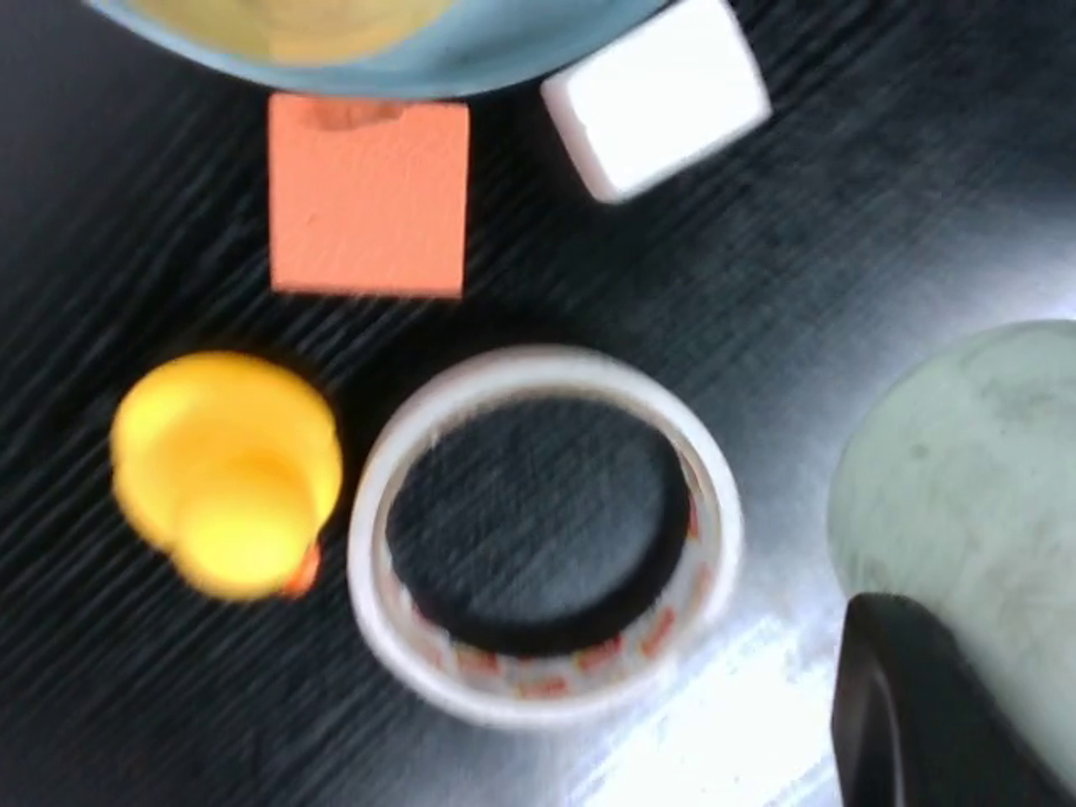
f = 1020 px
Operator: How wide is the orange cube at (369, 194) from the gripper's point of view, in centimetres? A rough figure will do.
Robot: Roughly 4 centimetres.
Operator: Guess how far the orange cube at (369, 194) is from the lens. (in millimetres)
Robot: Roughly 220 millimetres from the viewpoint.
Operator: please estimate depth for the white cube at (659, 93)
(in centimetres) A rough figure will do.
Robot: Close to 23 centimetres.
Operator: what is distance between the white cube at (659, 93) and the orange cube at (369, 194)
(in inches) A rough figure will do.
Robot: Somewhere around 3 inches.
